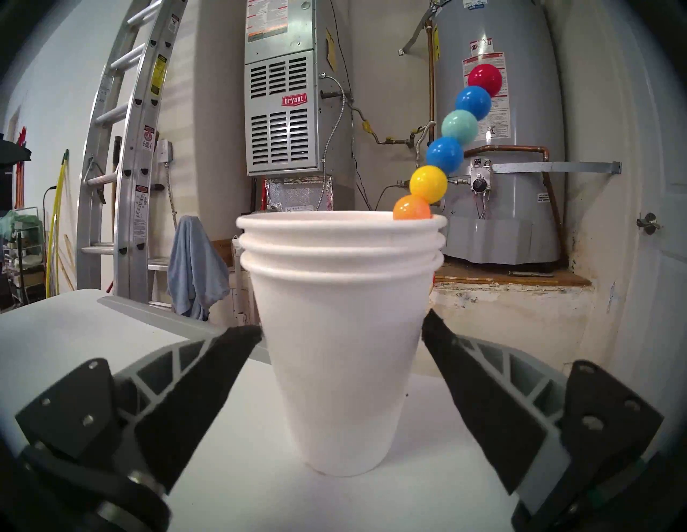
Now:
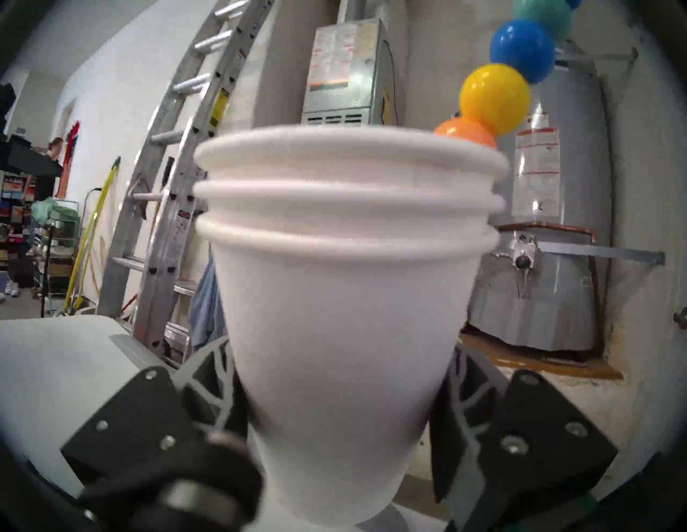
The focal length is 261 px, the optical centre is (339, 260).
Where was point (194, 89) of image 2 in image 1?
[131, 62]
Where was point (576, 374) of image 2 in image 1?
[543, 283]
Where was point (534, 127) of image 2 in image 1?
[480, 53]
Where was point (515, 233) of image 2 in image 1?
[471, 159]
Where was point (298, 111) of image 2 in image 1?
[240, 63]
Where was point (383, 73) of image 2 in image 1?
[322, 14]
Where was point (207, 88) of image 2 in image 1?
[143, 58]
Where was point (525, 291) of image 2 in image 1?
[484, 211]
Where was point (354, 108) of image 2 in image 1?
[297, 52]
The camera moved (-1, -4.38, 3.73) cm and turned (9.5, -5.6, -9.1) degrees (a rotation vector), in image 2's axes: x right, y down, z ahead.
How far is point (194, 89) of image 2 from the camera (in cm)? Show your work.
Match in image 1: (131, 62)
Lens distortion: too large to triangulate
Depth ~ 117.5 cm
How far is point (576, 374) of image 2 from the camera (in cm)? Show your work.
Match in image 1: (543, 283)
Lens distortion: too large to triangulate
Depth ~ 80.2 cm
